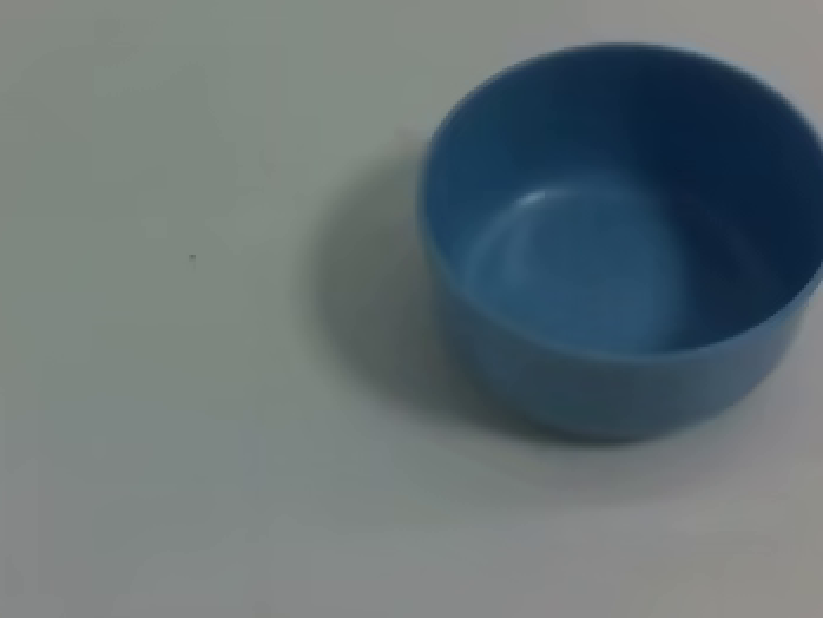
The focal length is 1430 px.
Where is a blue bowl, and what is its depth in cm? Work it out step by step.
Pixel: (633, 201)
Opposite edges: (591, 49), (682, 425)
Apparent size = sqrt((682 - 591)^2 + (425 - 49)^2) = 387 px
True size ≈ 11.8 cm
Distance from the camera = focal length * true size / apparent size = 1430 * 11.8 / 387 = 43.6 cm
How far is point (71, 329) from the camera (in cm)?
47.0
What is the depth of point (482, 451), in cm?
42.4
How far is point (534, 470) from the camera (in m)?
0.42
